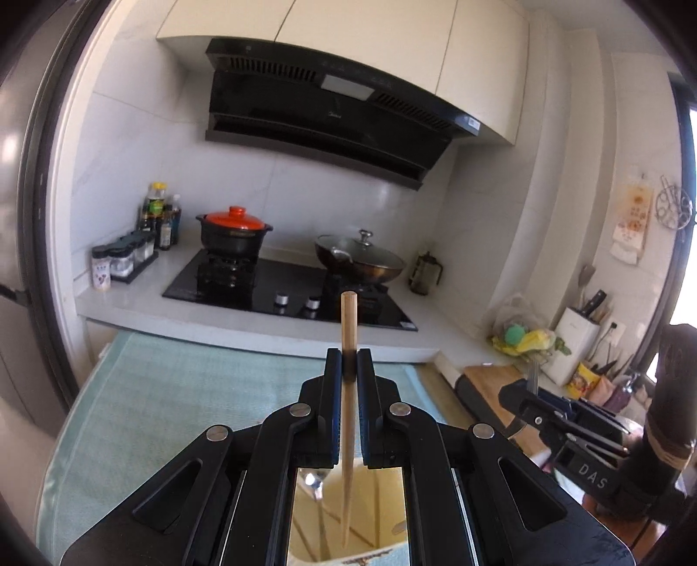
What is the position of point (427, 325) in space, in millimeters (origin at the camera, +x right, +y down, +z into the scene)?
(275, 125, 882)

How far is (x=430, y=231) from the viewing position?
1224 mm

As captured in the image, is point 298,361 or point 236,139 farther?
point 236,139

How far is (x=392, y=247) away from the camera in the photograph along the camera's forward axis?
1.214 m

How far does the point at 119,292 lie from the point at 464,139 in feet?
4.422

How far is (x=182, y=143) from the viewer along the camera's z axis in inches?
31.73

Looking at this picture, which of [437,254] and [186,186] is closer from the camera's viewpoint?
[186,186]

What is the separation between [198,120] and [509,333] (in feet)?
4.560

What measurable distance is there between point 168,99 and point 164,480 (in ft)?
3.699

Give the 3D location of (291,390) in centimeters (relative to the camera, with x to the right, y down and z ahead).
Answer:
(-11.4, 21.4, 52.5)

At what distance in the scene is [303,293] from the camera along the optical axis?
2.757 ft

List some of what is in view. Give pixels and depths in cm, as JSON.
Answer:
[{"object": "wooden chopstick", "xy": [348, 322], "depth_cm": 12.9}, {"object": "spoon", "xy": [312, 483], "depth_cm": 24.3}, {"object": "cream utensil holder", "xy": [387, 510], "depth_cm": 24.9}]

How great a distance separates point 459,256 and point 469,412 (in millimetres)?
656

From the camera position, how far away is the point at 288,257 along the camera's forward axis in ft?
3.612

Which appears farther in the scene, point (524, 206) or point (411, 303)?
point (411, 303)

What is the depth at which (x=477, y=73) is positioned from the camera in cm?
61.3

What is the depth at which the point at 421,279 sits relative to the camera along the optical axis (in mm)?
1183

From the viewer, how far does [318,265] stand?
1.139 m
